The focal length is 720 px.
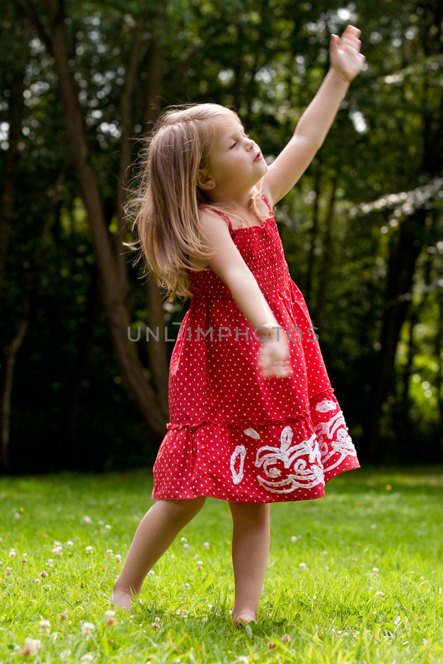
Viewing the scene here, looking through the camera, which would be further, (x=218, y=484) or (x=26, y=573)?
(x=26, y=573)

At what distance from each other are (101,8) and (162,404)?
15.7 ft

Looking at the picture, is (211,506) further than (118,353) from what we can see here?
No

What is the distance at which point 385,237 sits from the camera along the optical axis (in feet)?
51.1

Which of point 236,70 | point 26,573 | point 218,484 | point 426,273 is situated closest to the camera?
point 218,484

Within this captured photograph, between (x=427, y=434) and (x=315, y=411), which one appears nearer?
(x=315, y=411)

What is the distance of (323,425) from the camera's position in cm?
240

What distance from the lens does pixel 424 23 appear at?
41.1 feet

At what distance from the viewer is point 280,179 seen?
271 centimetres

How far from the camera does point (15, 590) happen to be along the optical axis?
8.14 ft

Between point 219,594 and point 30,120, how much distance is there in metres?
10.4

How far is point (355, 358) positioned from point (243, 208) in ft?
43.0

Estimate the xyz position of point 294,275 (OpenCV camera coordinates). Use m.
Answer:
(1.47, -1.14, 14.49)

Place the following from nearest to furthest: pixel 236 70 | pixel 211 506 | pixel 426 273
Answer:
pixel 211 506 < pixel 236 70 < pixel 426 273

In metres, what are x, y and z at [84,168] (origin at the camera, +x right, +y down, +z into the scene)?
(-1.67, -2.00, 8.77)

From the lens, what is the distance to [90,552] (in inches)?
132

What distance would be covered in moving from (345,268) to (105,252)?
7487 mm

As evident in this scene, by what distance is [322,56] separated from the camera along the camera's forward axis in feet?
37.6

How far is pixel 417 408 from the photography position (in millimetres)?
16188

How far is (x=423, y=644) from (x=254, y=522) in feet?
2.10

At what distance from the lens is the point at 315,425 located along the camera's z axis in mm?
2410

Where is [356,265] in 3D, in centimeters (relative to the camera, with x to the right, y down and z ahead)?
(286, -140, 1520)

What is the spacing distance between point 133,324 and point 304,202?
4705 millimetres
